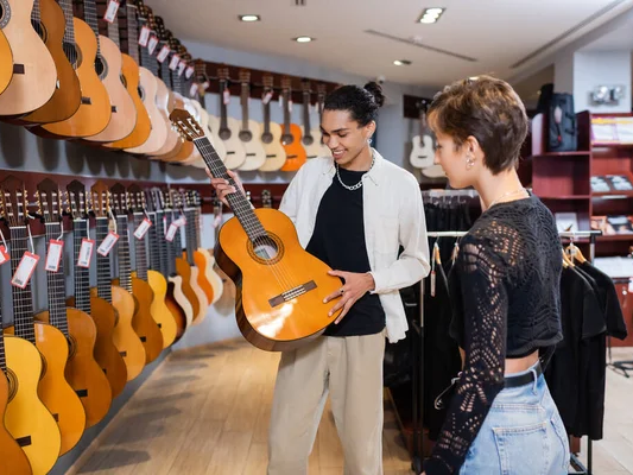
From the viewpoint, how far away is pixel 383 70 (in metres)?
7.59

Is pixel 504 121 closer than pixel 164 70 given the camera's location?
Yes

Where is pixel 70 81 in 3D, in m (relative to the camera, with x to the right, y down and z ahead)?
(-0.81, -0.52, 2.20)

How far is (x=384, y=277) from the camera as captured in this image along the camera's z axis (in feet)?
6.59

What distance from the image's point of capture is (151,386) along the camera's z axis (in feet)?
14.8

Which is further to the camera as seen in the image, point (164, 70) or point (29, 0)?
point (164, 70)

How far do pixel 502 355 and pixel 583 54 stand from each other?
5.87m

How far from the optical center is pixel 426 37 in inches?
231

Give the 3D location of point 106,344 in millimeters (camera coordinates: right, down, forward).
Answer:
(-913, 467, 2881)

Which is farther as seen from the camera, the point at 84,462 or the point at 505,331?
the point at 84,462

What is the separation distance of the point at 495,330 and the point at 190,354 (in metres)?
4.71

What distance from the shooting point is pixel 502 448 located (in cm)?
113

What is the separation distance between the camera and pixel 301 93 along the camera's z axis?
6678mm

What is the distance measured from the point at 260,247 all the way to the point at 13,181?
35.3 inches

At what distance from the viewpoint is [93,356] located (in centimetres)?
276

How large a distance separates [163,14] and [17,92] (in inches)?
128

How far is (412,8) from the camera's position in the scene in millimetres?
4902

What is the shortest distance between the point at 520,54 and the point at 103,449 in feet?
17.8

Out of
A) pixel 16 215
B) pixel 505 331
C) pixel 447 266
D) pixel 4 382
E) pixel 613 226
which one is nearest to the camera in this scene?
pixel 505 331

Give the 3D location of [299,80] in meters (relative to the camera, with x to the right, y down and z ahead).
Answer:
(-0.17, -1.59, 6.65)

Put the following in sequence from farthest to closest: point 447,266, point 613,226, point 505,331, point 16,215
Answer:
point 613,226, point 447,266, point 16,215, point 505,331

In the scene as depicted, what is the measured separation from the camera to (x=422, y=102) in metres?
8.24

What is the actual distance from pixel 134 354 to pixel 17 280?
1.10 meters
